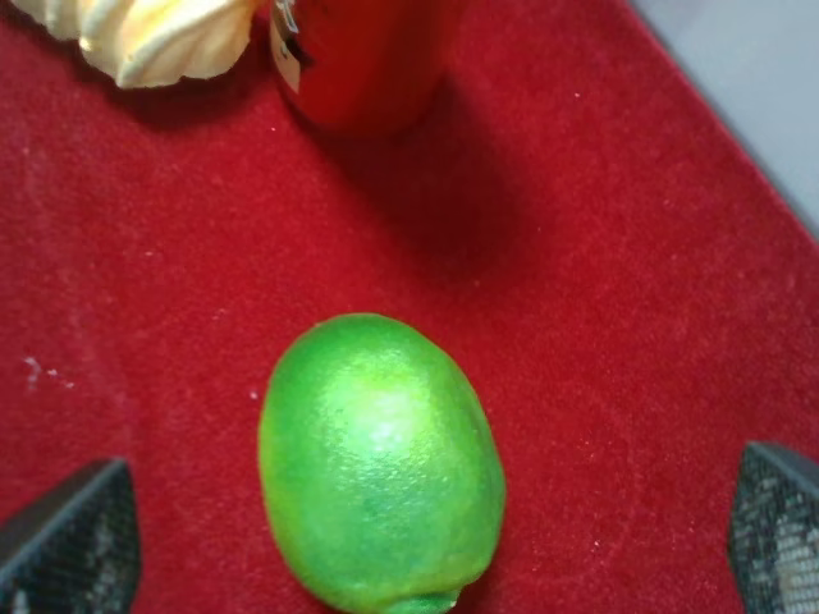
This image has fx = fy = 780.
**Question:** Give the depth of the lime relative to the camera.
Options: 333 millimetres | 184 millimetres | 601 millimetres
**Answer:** 184 millimetres

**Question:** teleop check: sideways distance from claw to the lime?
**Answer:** Left 8 millimetres

